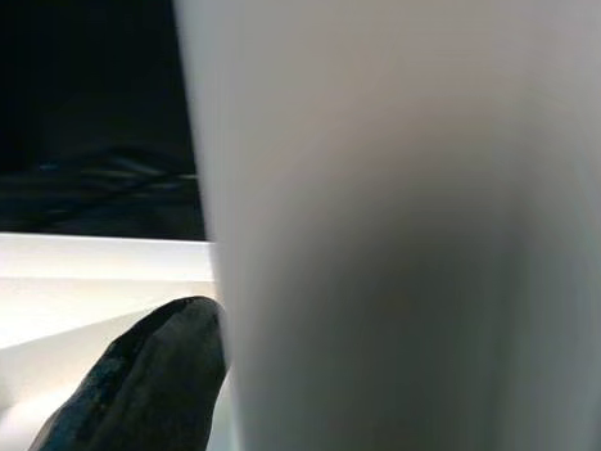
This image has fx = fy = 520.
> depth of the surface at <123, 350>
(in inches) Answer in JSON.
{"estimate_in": 2.8}
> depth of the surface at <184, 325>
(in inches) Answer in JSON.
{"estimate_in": 3.0}
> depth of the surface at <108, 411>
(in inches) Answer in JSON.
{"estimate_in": 2.5}
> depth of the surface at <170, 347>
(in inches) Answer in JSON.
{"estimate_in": 2.8}
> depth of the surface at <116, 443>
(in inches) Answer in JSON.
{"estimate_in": 2.6}
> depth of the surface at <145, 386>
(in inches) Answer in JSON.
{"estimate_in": 2.7}
